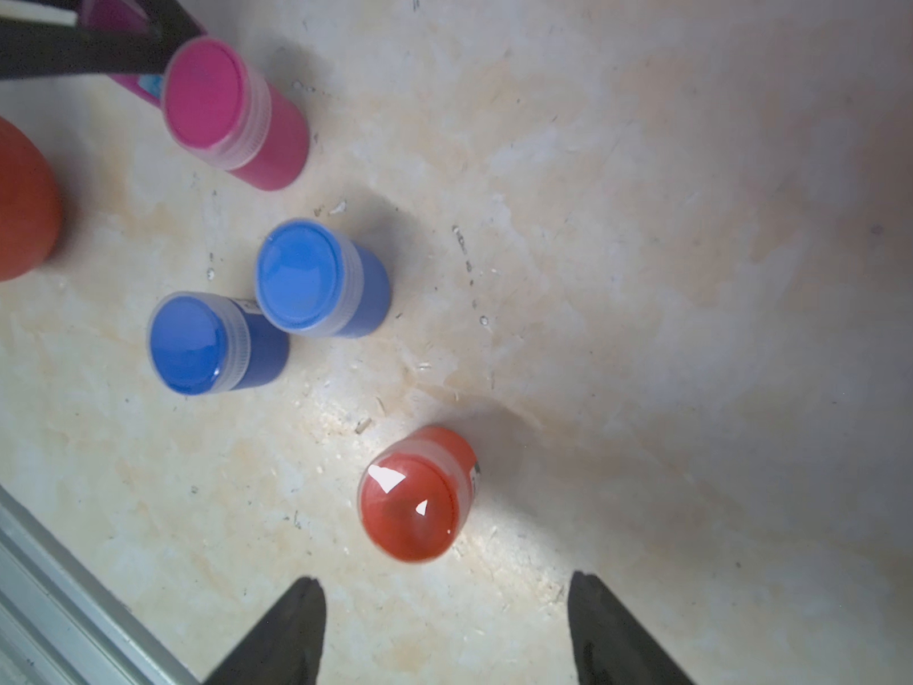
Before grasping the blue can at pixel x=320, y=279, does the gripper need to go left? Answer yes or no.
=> yes
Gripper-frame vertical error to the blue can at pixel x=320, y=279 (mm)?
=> up: 57 millimeters
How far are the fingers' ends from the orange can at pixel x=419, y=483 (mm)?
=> ~24 millimeters
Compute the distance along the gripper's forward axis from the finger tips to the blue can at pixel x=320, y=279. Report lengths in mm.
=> ~49 millimeters
